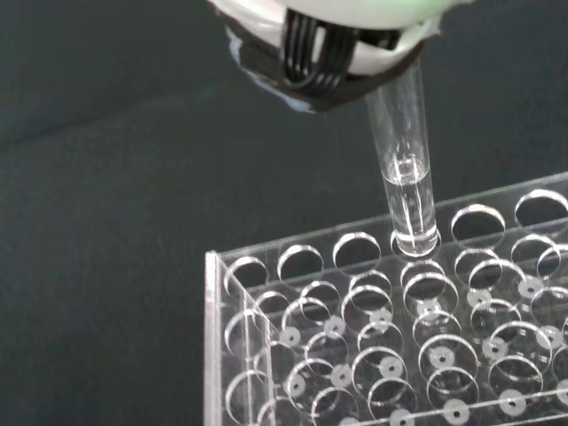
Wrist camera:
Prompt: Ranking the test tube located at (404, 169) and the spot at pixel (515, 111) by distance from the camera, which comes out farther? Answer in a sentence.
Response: The spot at pixel (515, 111) lies farther out.

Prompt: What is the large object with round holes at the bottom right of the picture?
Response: A clear plastic rack

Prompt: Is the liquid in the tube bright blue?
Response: No, the liquid in the tube is clear and colourless.

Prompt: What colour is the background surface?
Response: Dark grey

